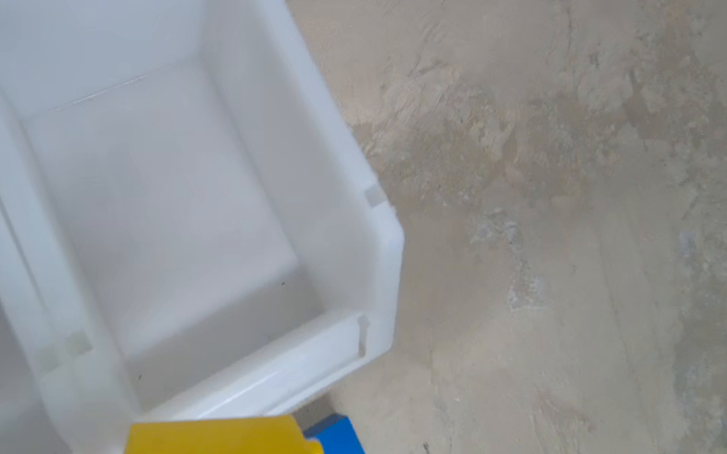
Can you tell if the spot at pixel column 466, row 161 is more than 12cm away from the camera?
A. No B. Yes
B
Say how far the spot at pixel column 283, row 341 is from the spot at pixel column 231, row 46.
A. 1.4cm B. 2.9cm C. 6.1cm D. 12.5cm
D
Looking at this photo, what's the depth of the spot at pixel column 318, row 286?
A. 9.8cm B. 6.3cm C. 23.5cm D. 15.1cm
C
How far does the spot at pixel column 231, row 46 lie from the point of view of this shot?
A. 10.0cm B. 21.2cm C. 44.9cm D. 95.1cm
B
